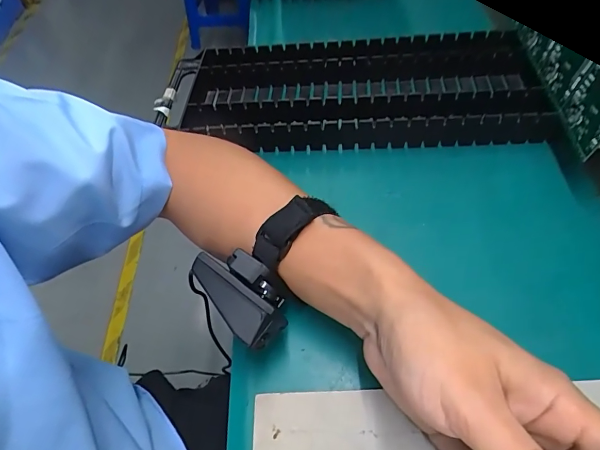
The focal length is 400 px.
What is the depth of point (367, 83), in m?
0.39
